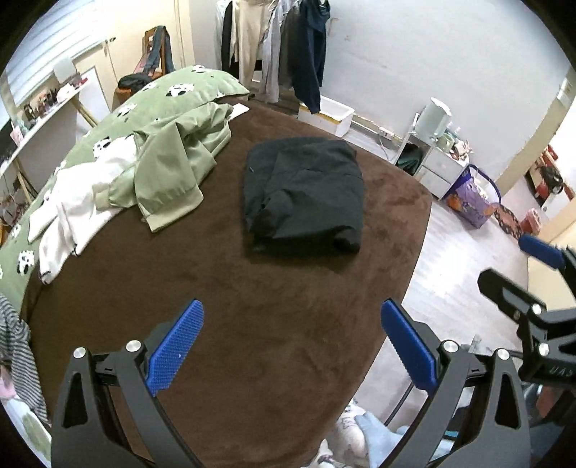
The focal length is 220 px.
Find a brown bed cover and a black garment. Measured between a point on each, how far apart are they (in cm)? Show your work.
Brown bed cover: at (223, 323), depth ≈ 45.3 cm
Black garment: at (304, 195), depth ≈ 52.0 cm
Offset in the image plane ≈ 34.6 cm
Depth offset = 52.0 - 45.3 = 6.7 cm
Straight-line distance = √(offset in the image plane² + depth offset²) = √(34.6² + 6.7²) = 35.2 cm
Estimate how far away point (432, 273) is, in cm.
103.1
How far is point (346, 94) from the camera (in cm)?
137.0
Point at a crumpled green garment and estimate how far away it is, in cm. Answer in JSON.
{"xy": [176, 165], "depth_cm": 51.1}
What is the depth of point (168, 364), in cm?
7.1
